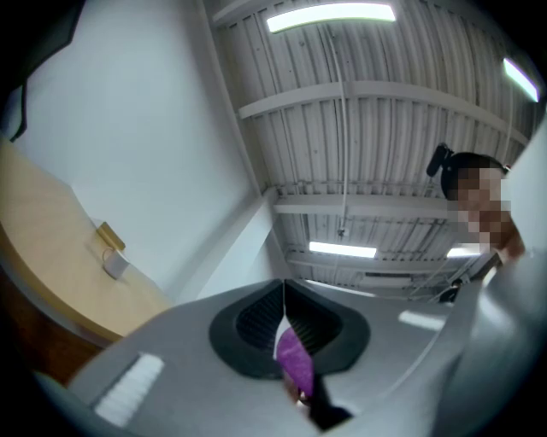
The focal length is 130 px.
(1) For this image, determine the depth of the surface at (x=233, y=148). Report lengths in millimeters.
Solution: 1585 mm from the camera.
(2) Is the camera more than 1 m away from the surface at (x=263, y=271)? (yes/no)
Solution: yes
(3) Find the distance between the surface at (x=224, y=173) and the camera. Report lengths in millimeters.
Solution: 1499 mm or so.
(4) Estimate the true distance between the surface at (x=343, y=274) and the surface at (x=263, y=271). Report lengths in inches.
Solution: 93.9 in
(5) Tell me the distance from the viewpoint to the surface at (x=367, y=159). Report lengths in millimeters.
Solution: About 1501 mm from the camera.
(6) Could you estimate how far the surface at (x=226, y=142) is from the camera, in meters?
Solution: The depth is 1.456 m.
